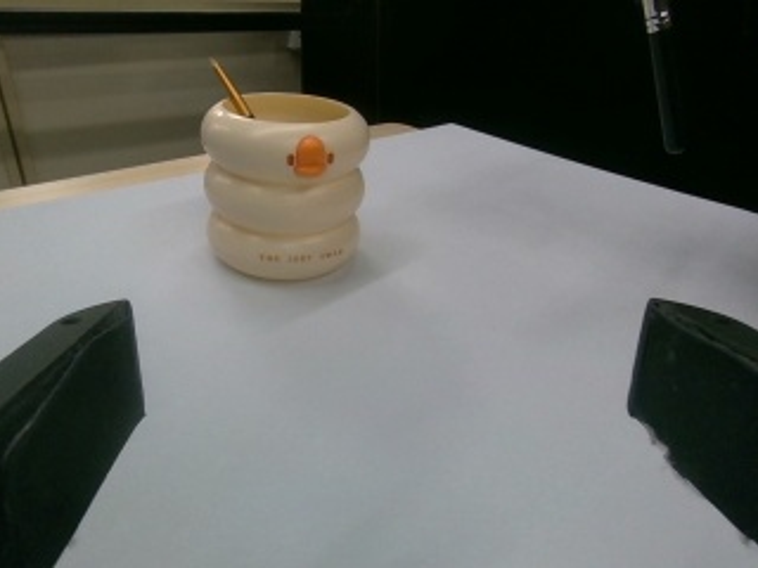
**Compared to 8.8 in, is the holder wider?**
No.

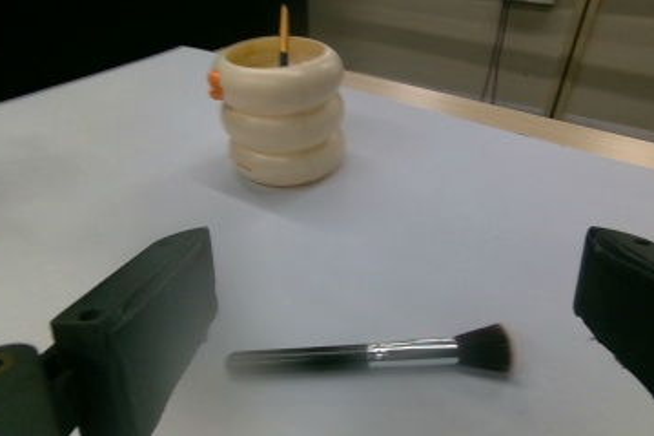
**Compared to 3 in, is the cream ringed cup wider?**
Yes.

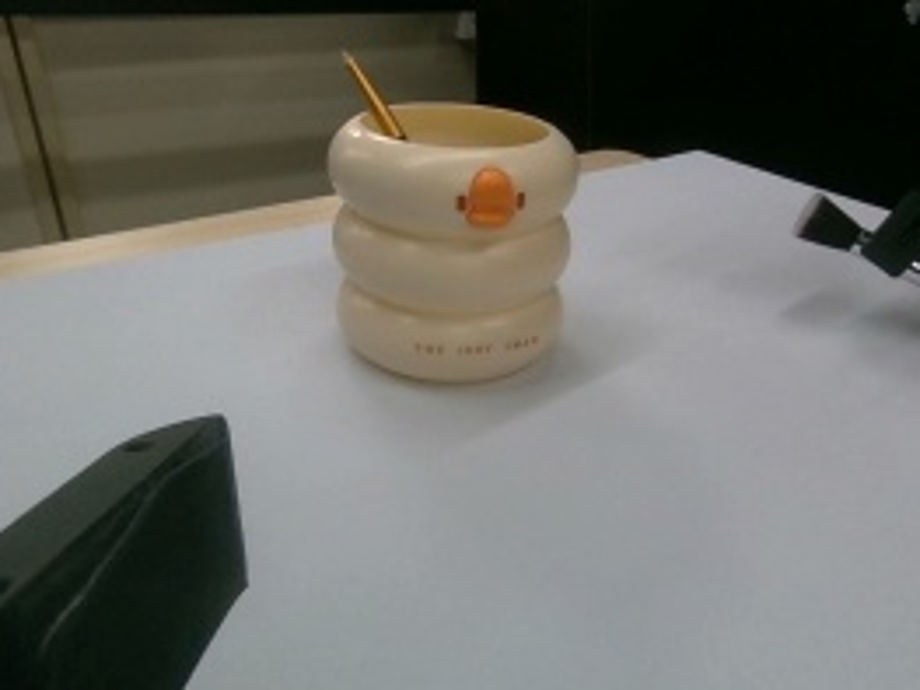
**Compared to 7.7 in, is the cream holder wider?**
No.

